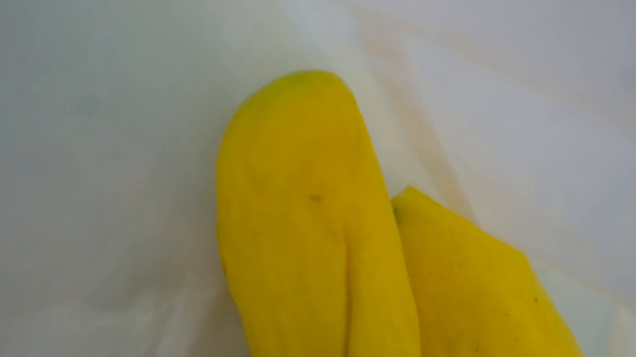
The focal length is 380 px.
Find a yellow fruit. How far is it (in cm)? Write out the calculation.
Location: (306, 226)
Edge pixels: (243, 322), (409, 286)
Size in the image = sqrt((409 - 243)^2 + (322 - 286)^2) = 170 px
True size: about 3.6 cm
Depth = focal length * true size / size in the image = 380 * 3.6 / 170 = 8.0 cm
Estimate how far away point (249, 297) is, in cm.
8.2
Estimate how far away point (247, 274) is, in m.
0.082
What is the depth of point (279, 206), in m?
0.081
